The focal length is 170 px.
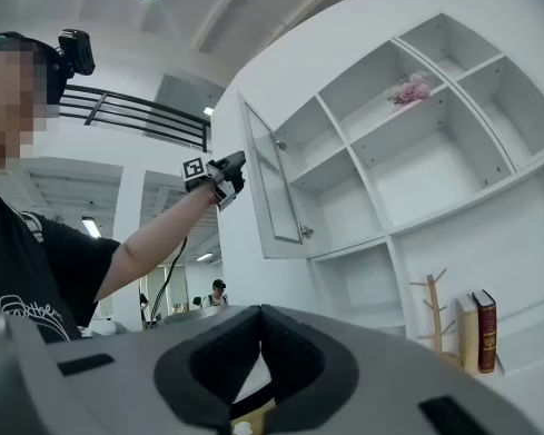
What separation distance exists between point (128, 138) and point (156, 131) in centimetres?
55.8

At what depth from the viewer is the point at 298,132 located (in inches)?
31.82

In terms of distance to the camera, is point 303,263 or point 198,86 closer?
point 303,263

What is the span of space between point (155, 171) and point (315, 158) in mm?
1454

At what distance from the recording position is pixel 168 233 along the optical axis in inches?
13.83

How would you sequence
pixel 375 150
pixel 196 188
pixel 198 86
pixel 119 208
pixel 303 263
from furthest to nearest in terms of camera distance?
pixel 198 86 > pixel 119 208 > pixel 303 263 > pixel 375 150 > pixel 196 188

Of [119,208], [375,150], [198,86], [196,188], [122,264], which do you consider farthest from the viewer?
[198,86]

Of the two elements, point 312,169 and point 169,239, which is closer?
point 169,239

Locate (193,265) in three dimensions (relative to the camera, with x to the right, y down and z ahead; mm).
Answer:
(-2917, 1771, 5682)

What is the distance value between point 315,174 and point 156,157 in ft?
5.27

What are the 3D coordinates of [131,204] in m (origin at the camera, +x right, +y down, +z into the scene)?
(-1.153, -0.120, 1.128)

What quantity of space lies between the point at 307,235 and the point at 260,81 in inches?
63.30

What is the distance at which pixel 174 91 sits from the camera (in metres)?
2.63

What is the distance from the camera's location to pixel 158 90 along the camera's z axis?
2.34 meters

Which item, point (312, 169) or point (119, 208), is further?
point (119, 208)

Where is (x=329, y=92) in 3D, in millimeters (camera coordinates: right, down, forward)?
(254, -536, 617)

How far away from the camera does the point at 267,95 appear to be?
128.0cm

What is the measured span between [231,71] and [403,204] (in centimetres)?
455.6

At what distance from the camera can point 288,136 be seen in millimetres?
819

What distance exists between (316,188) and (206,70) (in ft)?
12.44

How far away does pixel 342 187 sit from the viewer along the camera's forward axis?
2.453ft

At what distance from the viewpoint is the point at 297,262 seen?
915 millimetres

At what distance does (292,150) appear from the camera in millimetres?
832
